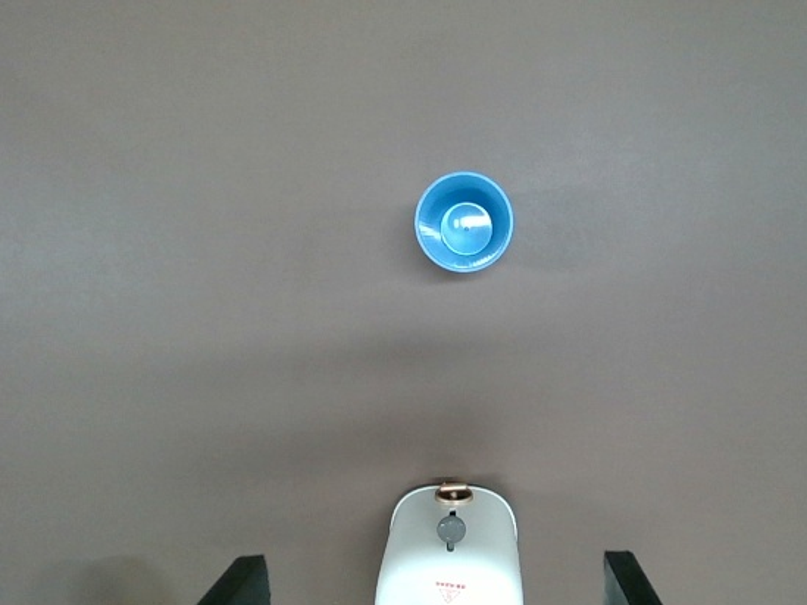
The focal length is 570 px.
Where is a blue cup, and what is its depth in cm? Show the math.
Location: (465, 212)
Opposite edges: (415, 222), (512, 222)
Size in pixels = 512 − 415 = 97 px
Physical size ≈ 8.7 cm
Depth = focal length × physical size / size in pixels = 570 × 8.7 / 97 = 51.1 cm
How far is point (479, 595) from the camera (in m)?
0.479
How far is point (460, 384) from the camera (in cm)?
61.0
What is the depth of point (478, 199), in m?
0.546
